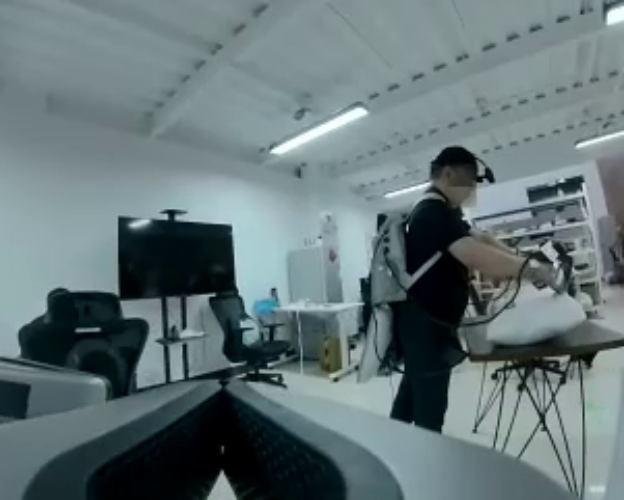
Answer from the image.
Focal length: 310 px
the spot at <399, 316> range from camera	1.41 m
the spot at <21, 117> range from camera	1.92 m
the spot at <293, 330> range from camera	3.75 m
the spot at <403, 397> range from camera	1.51 m
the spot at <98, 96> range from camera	2.34 m
